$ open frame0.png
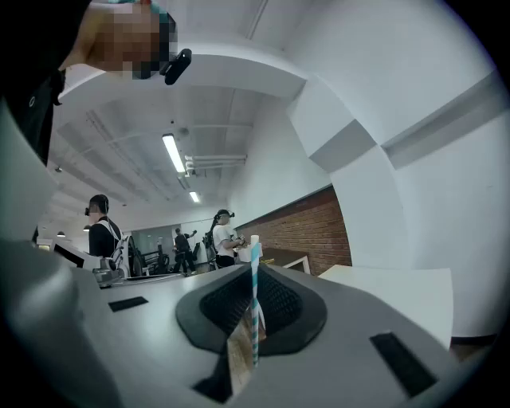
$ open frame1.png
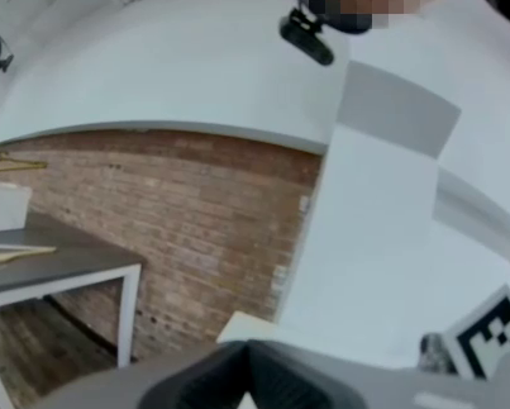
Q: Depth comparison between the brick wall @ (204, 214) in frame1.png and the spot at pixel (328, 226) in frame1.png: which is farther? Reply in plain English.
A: the brick wall @ (204, 214) in frame1.png
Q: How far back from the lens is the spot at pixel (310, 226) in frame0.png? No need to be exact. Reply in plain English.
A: It's roughly 4 ft from the lens.
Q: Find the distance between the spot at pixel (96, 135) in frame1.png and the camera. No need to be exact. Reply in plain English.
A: 3 ft or so.
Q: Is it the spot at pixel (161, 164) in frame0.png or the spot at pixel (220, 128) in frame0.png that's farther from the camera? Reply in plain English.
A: The spot at pixel (161, 164) in frame0.png is the more distant one.
